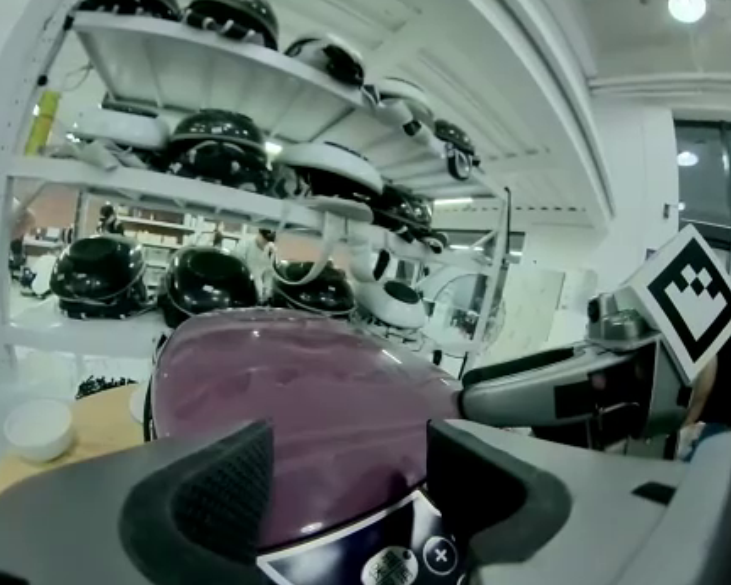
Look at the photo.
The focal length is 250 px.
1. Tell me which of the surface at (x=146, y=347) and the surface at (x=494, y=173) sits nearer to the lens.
surface at (x=146, y=347)
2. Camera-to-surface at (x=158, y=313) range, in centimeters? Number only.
70.7
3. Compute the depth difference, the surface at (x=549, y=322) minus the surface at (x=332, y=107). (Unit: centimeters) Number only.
263.1
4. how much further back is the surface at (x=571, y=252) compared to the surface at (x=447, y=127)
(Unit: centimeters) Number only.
238.1
